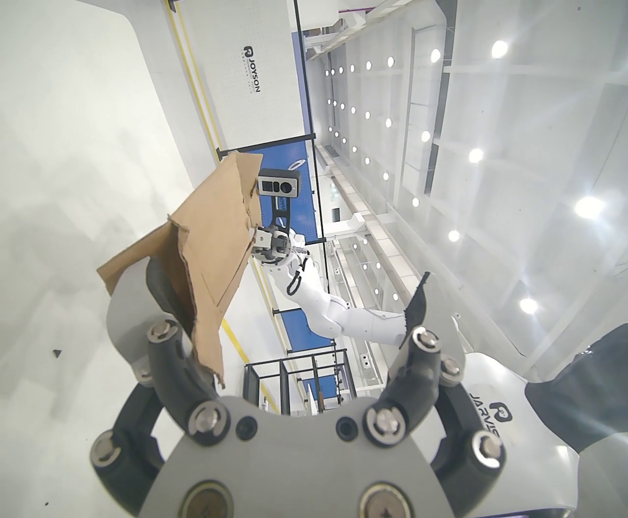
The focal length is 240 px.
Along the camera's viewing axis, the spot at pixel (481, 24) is 3.120 m out.
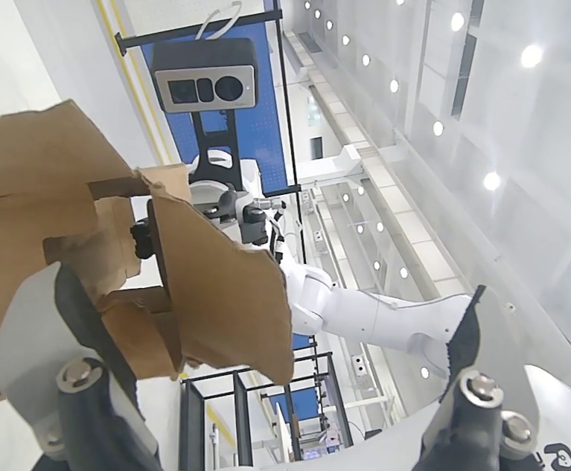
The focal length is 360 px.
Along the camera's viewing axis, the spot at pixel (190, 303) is 0.116 m out.
